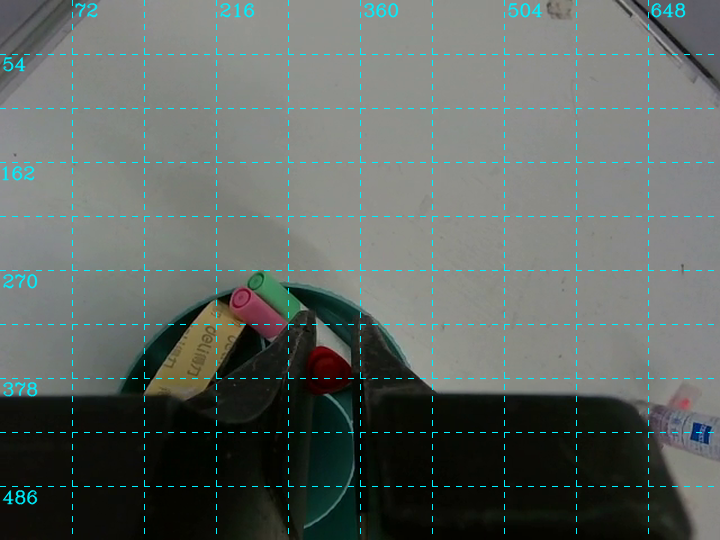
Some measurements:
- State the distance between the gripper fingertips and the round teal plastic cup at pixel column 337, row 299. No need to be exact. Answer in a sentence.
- The straight-line distance between the gripper tips and the round teal plastic cup at pixel column 337, row 299 is 0.07 meters.
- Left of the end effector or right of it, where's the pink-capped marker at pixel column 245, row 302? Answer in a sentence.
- To center on the pink-capped marker at pixel column 245, row 302, the arm must translate left.
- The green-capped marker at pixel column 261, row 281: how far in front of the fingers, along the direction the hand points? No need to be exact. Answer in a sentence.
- The gripper's remaining advance to be level with the green-capped marker at pixel column 261, row 281 is 0.04 meters.
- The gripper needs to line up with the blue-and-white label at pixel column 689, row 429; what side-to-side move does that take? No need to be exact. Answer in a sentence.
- I need to move sideways to line up with the blue-and-white label at pixel column 689, row 429, and the move is 0.26 meters to the right.
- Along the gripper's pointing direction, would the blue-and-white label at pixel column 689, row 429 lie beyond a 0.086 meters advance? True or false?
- false
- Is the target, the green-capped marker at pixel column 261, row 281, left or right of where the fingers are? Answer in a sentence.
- Compared with the jaws, the green-capped marker at pixel column 261, row 281 is off to the left.
